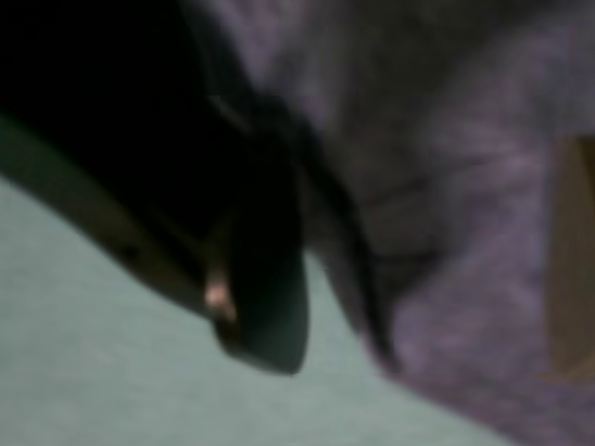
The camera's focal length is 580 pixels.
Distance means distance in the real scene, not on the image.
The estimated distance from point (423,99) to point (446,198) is 20 millimeters.
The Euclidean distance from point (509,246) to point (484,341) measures 20 millimeters.
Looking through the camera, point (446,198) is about 112 millimeters away.
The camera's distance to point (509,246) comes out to 109 millimeters.
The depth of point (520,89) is 108 millimeters.
